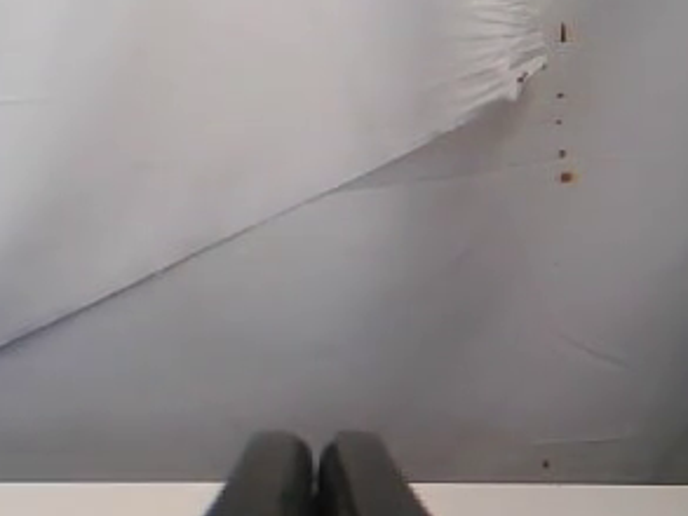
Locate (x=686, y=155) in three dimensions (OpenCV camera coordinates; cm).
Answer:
(26.3, -7.9, 90.4)

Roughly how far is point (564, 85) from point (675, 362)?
24.7cm

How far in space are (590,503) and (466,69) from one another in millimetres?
360

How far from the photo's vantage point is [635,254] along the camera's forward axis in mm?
931

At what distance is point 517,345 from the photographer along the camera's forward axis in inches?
38.01

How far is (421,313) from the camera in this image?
964mm

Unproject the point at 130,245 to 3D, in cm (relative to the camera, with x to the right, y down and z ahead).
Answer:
(-18.0, -1.1, 96.6)

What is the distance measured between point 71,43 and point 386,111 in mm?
256

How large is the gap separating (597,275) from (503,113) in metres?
0.153

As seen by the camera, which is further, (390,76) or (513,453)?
(513,453)

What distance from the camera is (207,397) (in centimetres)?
100.7

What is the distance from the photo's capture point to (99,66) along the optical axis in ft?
3.009

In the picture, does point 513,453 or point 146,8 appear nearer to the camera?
point 146,8

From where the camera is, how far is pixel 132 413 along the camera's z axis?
3.344 feet

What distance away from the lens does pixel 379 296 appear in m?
0.963

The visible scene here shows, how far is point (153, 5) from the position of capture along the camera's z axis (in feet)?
2.950

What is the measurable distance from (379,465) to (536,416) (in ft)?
2.951

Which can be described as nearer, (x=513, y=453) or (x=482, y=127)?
(x=482, y=127)

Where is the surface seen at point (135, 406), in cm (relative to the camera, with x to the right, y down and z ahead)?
(-18.5, 13.2, 101.7)

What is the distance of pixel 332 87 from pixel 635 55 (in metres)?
0.231

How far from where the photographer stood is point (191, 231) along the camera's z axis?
0.956 meters
